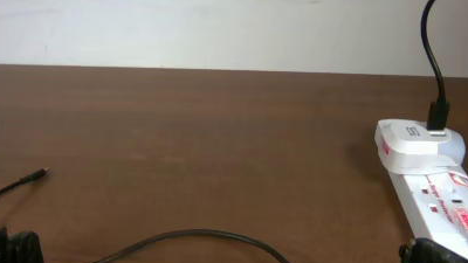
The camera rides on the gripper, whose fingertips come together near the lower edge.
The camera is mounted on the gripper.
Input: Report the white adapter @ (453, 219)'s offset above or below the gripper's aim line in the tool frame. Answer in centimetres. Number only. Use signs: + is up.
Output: -13.1
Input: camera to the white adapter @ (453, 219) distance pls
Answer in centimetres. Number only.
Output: 30.2
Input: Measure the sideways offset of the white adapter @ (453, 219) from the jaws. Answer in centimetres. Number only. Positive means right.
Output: 18.0
